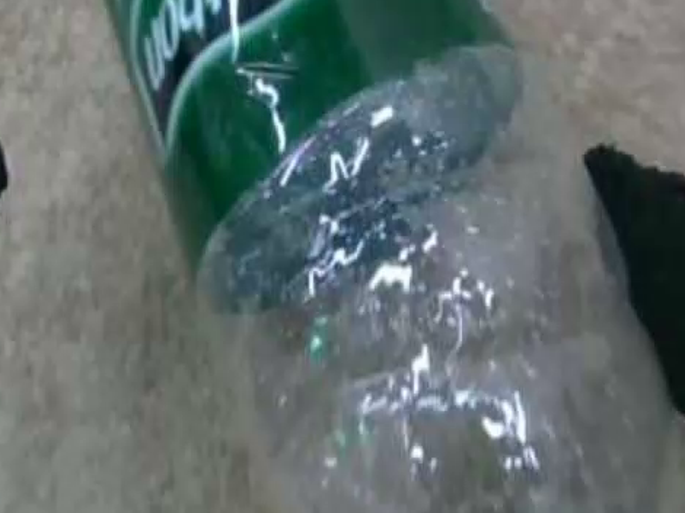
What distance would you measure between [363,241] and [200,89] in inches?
1.05

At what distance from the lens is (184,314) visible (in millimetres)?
146

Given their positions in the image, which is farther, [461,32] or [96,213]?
[96,213]

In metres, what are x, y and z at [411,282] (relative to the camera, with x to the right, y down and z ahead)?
(0.009, 0.002, 0.097)

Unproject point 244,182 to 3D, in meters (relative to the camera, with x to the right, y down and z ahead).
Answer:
(-0.013, -0.007, 0.091)

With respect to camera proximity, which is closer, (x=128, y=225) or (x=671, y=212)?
(x=671, y=212)

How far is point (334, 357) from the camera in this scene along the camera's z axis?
0.100 m

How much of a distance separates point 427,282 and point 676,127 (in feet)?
0.221

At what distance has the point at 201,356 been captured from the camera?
14.4 centimetres

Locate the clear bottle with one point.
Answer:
[322,124]

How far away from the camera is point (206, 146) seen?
93 mm

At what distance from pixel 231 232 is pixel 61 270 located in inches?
3.00

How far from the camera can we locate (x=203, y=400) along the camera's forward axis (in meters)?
0.141

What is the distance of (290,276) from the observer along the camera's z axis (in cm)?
9.9

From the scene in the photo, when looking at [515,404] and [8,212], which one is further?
[8,212]

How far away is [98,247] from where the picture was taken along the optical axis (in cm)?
15.3

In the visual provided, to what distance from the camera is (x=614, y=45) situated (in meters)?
0.143

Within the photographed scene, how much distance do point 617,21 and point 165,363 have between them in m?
0.103
